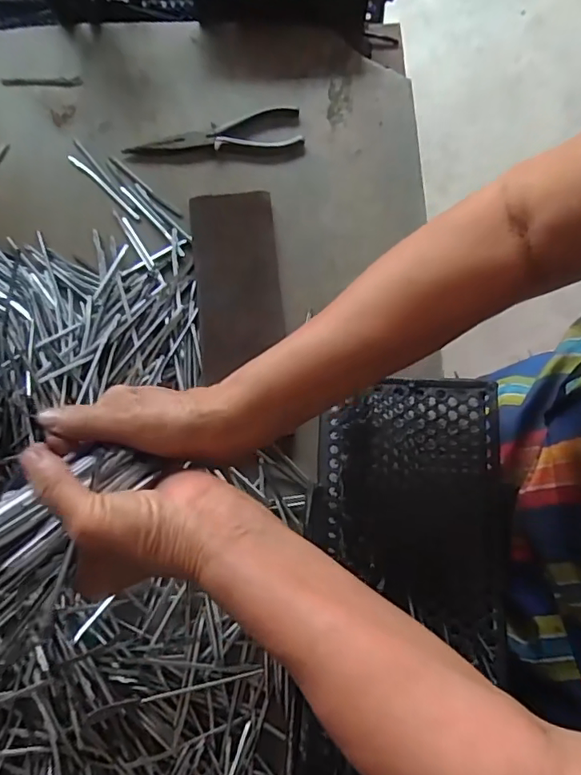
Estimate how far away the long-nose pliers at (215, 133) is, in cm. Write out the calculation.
Edges: (137, 145), (298, 118)
True span parallel to the image plane ≈ 17.7 cm
Span in pixels = √((298 − 137)² + (145 − 118)²) = 163 px
Focal length ≈ 530 px
Distance = focal length × true span / span in pixels = 530 × 17.7 / 163 = 57.6 cm
